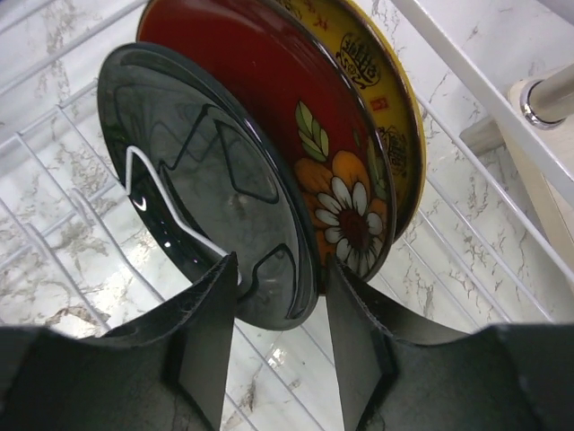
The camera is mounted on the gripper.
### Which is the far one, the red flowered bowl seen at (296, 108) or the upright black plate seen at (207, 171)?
Between the red flowered bowl seen at (296, 108) and the upright black plate seen at (207, 171), the object deeper in the scene is the upright black plate.

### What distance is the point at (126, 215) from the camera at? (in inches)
The range from the camera to the point at (126, 215) is 9 inches.

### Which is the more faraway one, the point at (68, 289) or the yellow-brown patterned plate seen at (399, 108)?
For the point at (68, 289) versus the yellow-brown patterned plate seen at (399, 108), the deeper object is the point at (68, 289).

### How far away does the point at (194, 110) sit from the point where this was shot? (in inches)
The point at (194, 110) has a depth from the camera of 5 inches.

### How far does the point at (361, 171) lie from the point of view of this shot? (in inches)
The point at (361, 171) has a depth from the camera of 5 inches.

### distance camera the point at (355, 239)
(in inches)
The z-distance from the camera to the point at (355, 239) is 6 inches.

